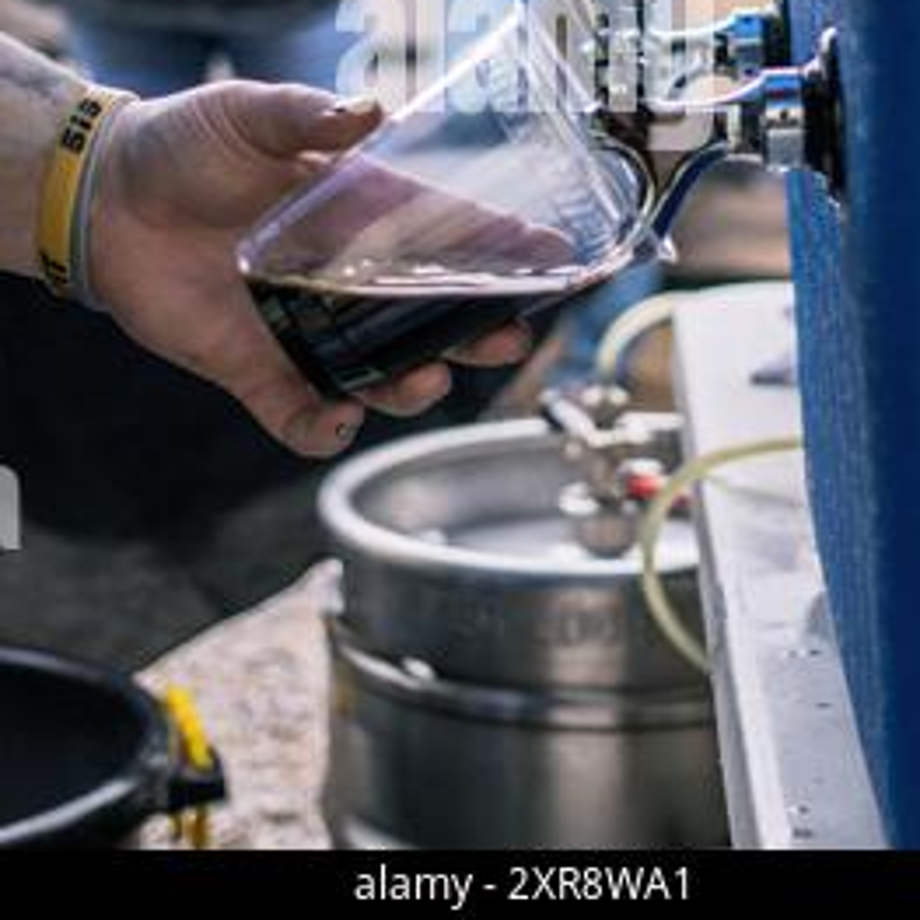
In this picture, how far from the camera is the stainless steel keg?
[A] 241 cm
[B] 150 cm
[A]
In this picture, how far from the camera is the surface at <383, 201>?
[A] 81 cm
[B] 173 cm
[B]
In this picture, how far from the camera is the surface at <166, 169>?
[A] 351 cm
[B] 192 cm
[B]
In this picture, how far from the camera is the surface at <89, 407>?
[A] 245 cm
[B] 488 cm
[A]
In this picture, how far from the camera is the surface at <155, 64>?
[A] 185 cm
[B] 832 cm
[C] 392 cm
[C]
